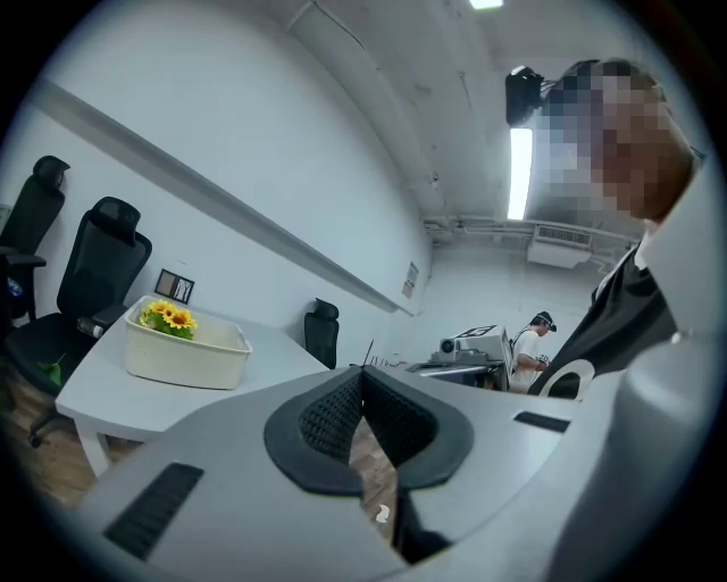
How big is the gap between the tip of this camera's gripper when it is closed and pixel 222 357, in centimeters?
47.5

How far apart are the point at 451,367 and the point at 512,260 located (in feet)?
11.33

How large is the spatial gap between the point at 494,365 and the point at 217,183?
1.29m

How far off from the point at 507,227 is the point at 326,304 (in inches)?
115.79

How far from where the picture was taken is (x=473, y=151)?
4.814 ft

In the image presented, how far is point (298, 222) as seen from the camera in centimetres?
116.2

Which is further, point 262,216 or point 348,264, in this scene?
point 348,264

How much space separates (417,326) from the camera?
3.03 meters

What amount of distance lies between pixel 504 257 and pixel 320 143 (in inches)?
129.18

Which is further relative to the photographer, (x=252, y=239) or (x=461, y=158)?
(x=461, y=158)

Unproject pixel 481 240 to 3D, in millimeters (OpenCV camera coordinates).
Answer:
(2333, -884, 2879)

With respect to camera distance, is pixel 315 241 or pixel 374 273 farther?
pixel 374 273

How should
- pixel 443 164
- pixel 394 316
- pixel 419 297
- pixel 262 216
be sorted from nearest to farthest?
pixel 262 216, pixel 443 164, pixel 394 316, pixel 419 297

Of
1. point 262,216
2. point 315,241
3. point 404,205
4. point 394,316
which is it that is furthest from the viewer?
point 394,316

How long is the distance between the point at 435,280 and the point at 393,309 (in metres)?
1.14

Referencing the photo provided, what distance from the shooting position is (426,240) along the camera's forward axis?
9.856 feet

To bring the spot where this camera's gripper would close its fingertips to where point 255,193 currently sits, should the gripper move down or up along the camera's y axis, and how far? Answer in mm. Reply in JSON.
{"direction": "up", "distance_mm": 627}

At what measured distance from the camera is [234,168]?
75.8 cm

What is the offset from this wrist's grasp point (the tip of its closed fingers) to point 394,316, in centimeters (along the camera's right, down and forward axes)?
(54.6, 45.2, 264.5)

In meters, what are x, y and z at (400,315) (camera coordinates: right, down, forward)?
(0.673, 0.507, 2.861)

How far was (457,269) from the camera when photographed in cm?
298.3

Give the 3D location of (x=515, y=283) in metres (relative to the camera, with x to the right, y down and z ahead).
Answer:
(2.583, -0.037, 2.303)

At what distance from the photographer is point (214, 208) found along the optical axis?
0.83m

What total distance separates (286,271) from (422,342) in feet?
8.37

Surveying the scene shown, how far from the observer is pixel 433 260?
10.951 feet

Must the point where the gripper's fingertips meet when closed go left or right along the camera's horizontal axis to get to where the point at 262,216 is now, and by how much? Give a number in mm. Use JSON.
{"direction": "left", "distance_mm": 653}

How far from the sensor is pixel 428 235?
120.82 inches
